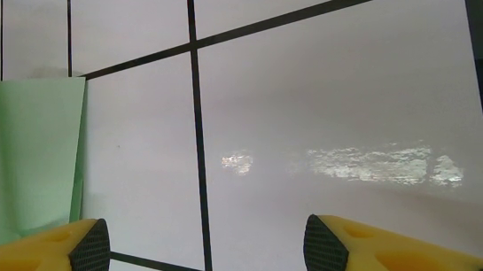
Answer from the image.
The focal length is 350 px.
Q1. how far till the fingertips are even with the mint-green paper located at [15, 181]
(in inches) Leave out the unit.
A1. 4.2

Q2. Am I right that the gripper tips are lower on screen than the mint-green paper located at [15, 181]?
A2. yes

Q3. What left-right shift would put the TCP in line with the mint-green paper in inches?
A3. left: 4.7

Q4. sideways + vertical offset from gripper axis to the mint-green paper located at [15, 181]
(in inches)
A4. left: 4.7 / down: 2.7

